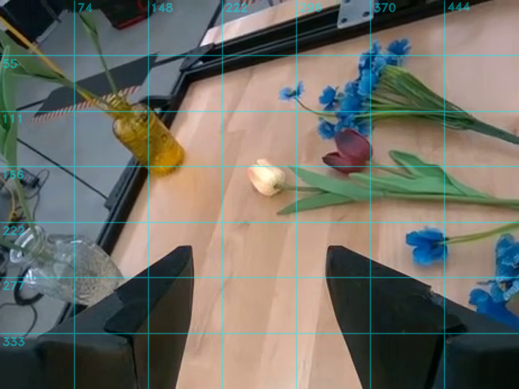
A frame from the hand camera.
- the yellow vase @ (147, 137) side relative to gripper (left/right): Left
